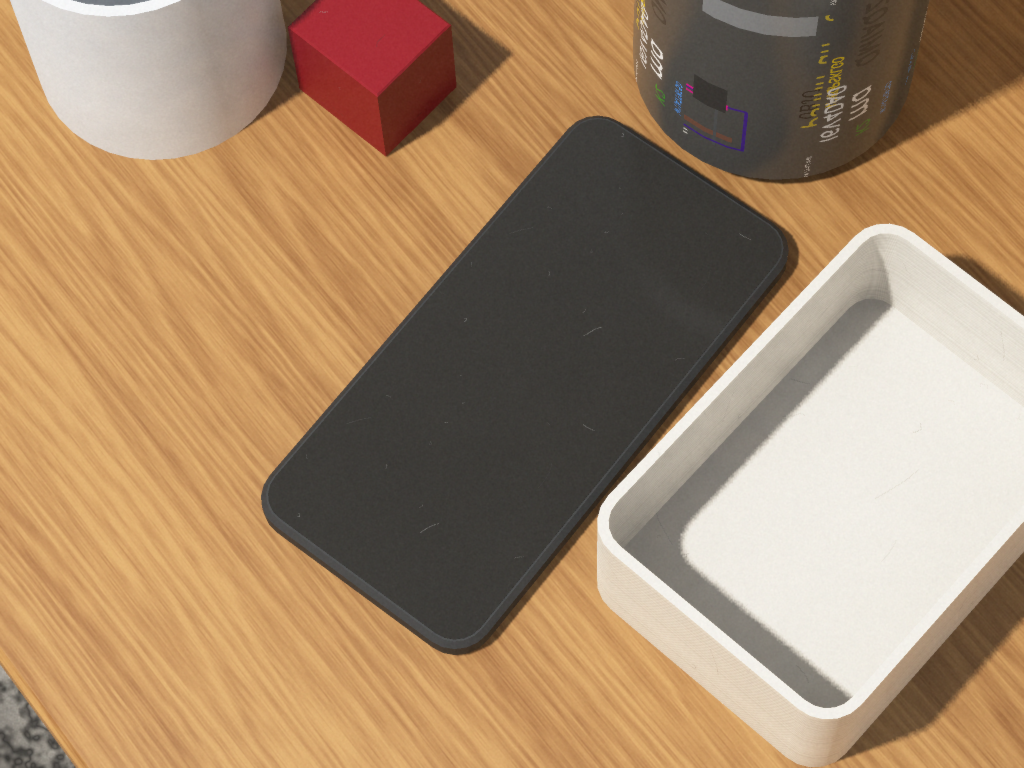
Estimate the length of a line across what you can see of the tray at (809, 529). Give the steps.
True span ≈ 12.2 cm
Edge pixels: (685, 671), (1008, 305)
Span in pixels = √((1008 − 685)² + (671 − 305)²) = 488 px
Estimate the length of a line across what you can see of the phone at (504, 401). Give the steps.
True span ≈ 14.8 cm
Edge pixels: (353, 588), (692, 170)
Span in pixels = √((692 − 353)² + (588 − 170)²) = 538 px
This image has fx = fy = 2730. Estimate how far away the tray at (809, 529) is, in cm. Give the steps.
Distance = focal length × true span ÷ span in pixels = 2730 × 12.2 ÷ 488 = 68.2 cm
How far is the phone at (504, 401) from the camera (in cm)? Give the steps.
Distance = focal length × true span ÷ span in pixels = 2730 × 14.8 ÷ 538 = 75.1 cm
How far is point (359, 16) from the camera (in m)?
0.731
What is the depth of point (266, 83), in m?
0.753
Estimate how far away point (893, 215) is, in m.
0.742
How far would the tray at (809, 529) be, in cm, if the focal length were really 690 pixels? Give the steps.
Distance = focal length × true span ÷ span in pixels = 690 × 12.2 ÷ 488 = 17.2 cm
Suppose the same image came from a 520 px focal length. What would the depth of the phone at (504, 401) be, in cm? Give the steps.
Distance = focal length × true span ÷ span in pixels = 520 × 14.8 ÷ 538 = 14.3 cm
